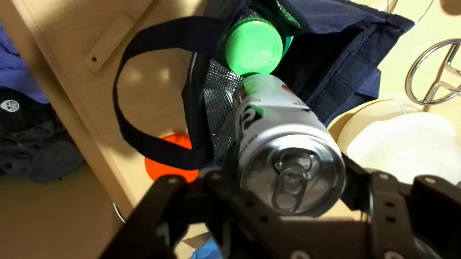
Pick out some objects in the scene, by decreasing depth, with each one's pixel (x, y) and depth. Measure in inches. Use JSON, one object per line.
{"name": "purple cloth", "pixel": [15, 75], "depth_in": 23.8}
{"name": "orange round disc", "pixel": [155, 169], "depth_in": 23.2}
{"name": "navy blue cooler bag", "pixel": [331, 63], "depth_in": 10.7}
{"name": "green lid bottle", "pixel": [253, 45], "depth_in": 10.2}

